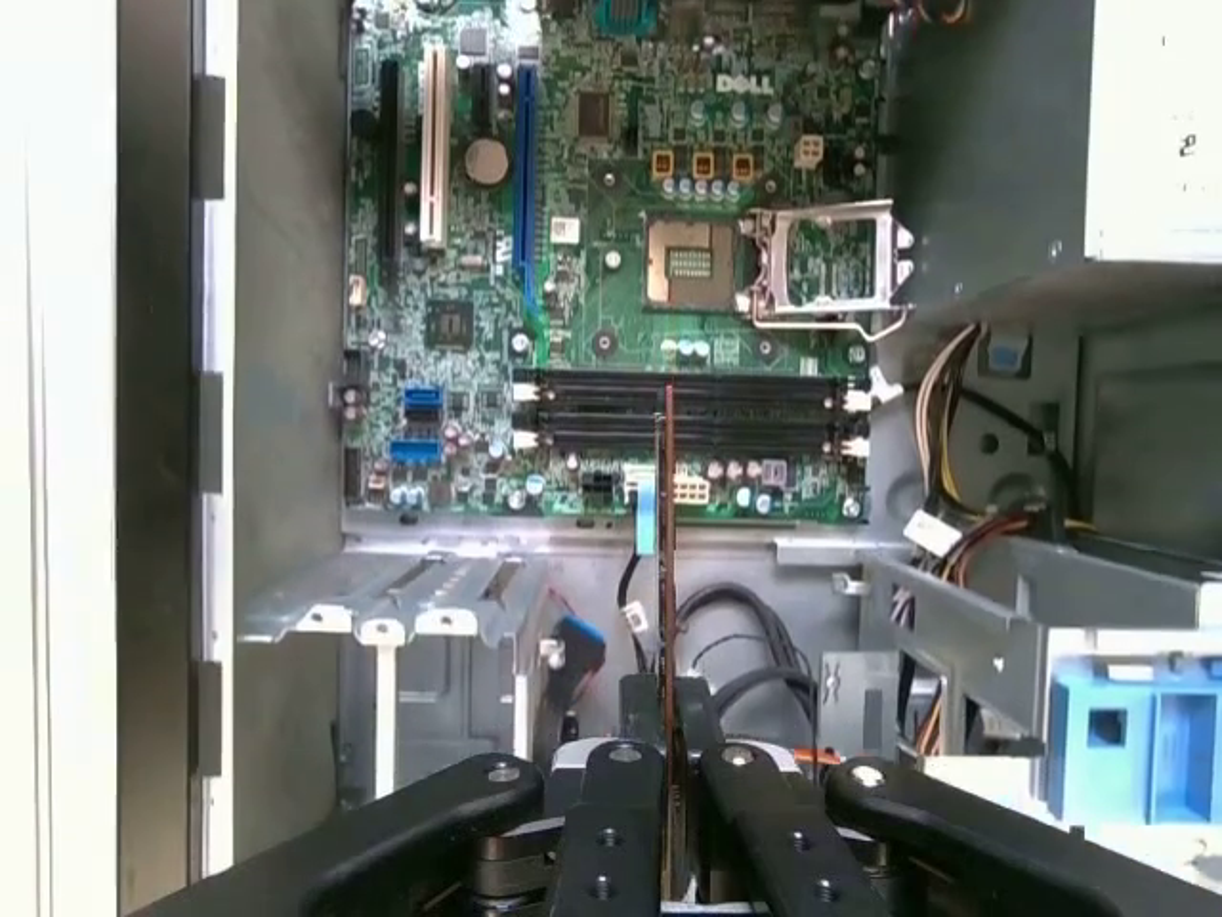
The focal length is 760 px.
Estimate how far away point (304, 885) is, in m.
0.081
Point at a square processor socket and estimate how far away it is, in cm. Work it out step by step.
Pixel: (690, 253)
Edge pixels: (690, 220), (690, 310)
Span in pixels = 310 - 220 = 90 px
Actual span ≈ 4.1 cm
Depth = focal length * actual span / span in pixels = 760 * 4.1 / 90 = 34.6 cm
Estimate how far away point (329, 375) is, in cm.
33.5
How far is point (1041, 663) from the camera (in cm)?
21.5
